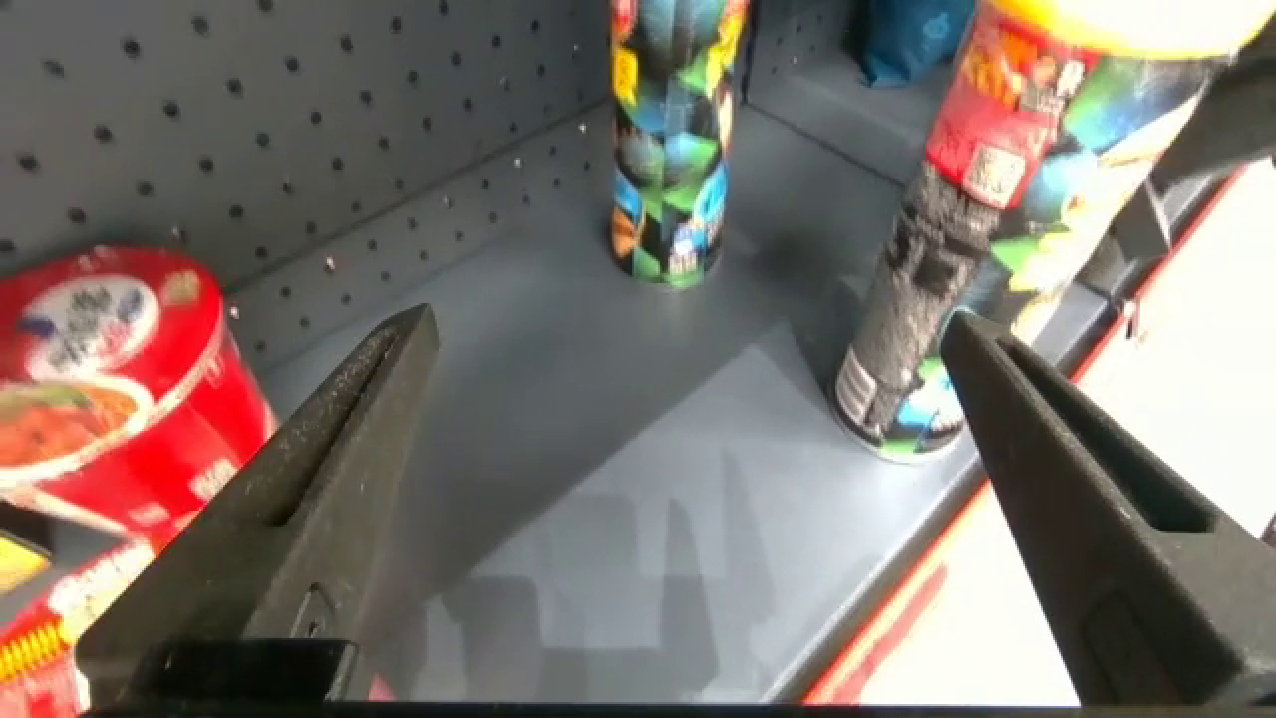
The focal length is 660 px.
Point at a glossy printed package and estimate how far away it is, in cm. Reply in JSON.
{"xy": [1069, 106], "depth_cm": 17.9}
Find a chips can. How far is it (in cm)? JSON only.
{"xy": [134, 411], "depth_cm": 20.8}
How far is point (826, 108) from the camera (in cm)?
50.9
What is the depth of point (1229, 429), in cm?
40.1
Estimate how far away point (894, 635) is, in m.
0.28
